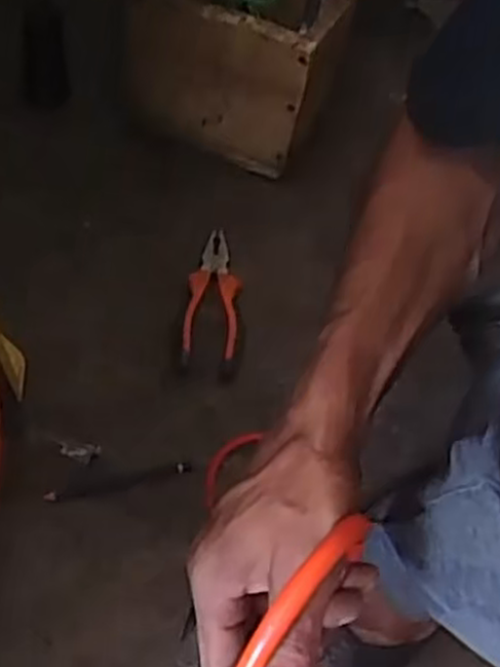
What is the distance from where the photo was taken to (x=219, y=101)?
80.4 centimetres

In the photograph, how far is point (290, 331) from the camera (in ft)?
2.458

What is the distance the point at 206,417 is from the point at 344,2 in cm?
46.3

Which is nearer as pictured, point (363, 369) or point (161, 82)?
point (363, 369)

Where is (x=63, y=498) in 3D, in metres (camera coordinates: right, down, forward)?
(-0.145, 0.128, 0.609)

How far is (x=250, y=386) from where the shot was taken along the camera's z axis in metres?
0.709

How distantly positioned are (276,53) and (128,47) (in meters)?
0.172

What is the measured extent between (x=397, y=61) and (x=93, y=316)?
489 millimetres

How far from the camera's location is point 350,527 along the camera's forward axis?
33.1 cm

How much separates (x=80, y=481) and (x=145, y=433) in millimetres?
68

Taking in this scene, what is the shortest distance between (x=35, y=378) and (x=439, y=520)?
40.3 centimetres

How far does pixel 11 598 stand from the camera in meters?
0.561

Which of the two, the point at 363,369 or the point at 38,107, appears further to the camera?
the point at 38,107

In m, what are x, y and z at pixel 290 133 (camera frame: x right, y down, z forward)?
(0.041, -0.207, 0.808)

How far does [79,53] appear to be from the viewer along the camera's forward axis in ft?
2.740

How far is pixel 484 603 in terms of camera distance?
0.310 m

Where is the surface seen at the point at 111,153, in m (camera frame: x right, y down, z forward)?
(-0.146, -0.189, 0.814)

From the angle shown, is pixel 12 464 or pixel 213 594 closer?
pixel 213 594

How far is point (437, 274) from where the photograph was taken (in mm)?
416

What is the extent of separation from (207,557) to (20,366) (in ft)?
1.183

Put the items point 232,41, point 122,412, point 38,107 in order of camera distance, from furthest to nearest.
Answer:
point 38,107 → point 232,41 → point 122,412

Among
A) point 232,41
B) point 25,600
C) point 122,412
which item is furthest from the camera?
point 232,41

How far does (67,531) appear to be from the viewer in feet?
1.959
